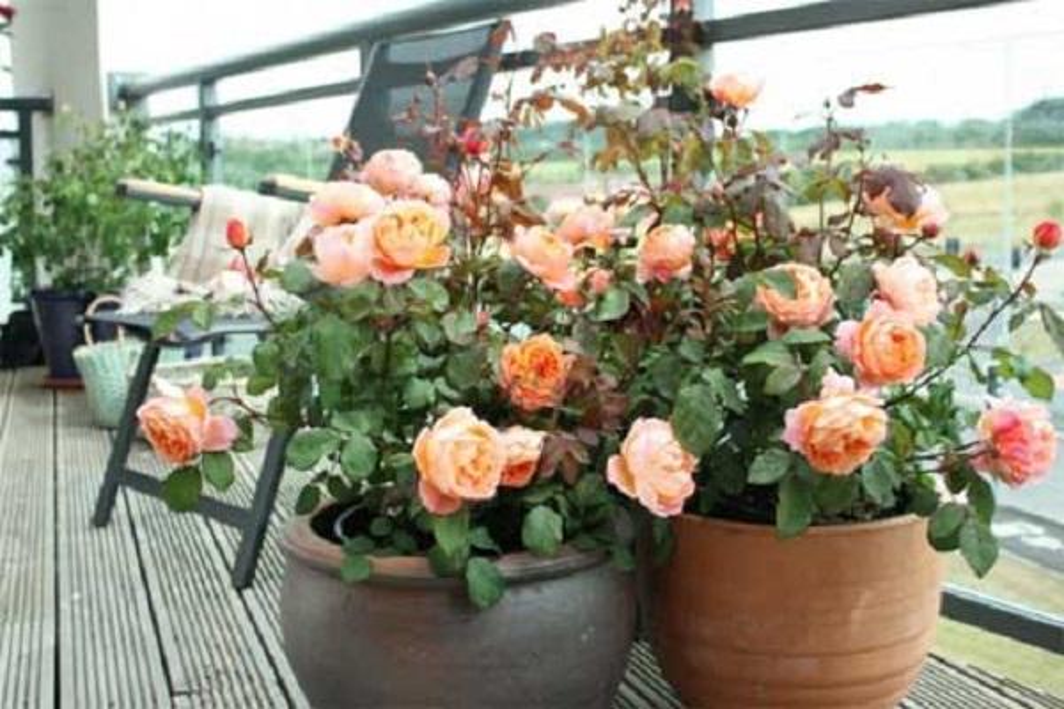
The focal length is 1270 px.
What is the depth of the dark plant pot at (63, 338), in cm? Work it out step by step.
Endpoints: (61, 289), (51, 386)
Real size: about 34.9 cm
Size in pixels = sqrt((61 - 51)^2 + (386 - 289)^2) = 98 px
Depth = focal length * real size / size in pixels = 1270 * 34.9 / 98 = 452.3 cm
